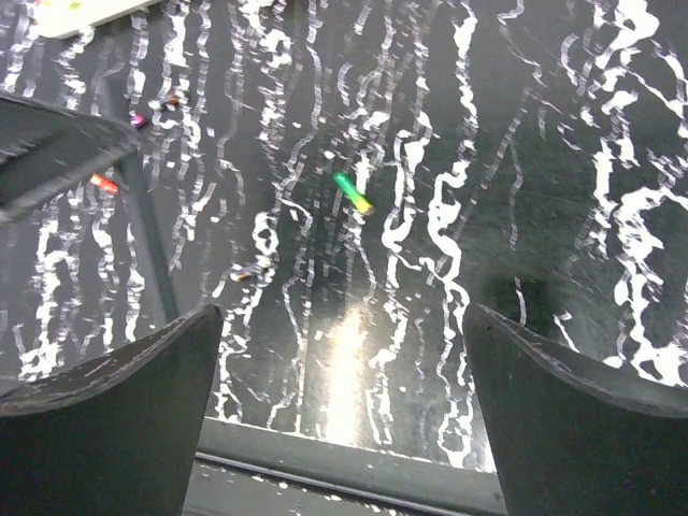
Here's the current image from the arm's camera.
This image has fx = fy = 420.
[request] How far is the green battery from the end of the gripper fingers, in centimetres?
[reply] 23.5
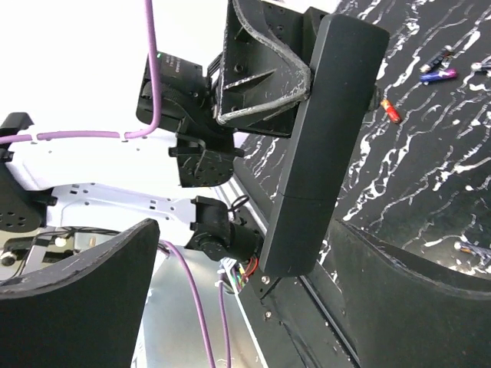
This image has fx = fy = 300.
[request] How far is the remote control at column 326, row 146 from the end of the gripper fingers, in centimetres?
[reply] 6.2
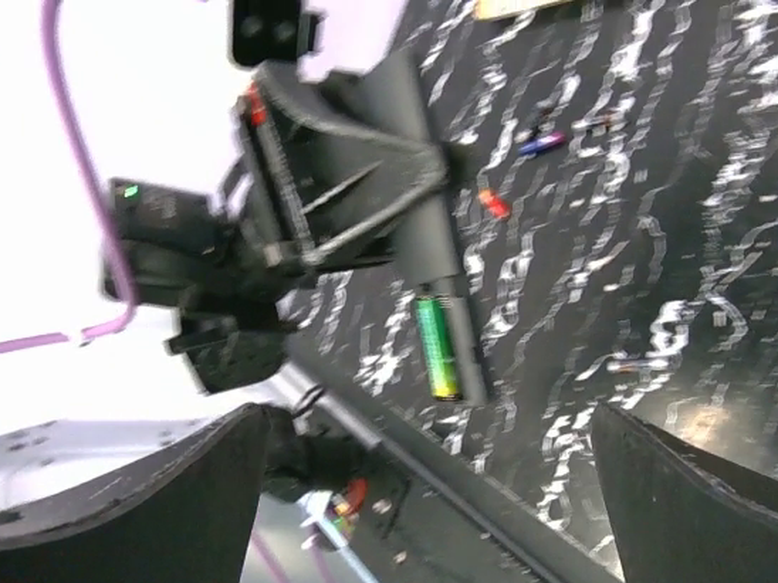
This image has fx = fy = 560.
[request] How far is the battery from the end of the gripper fingers, in centimetres?
[reply] 9.2
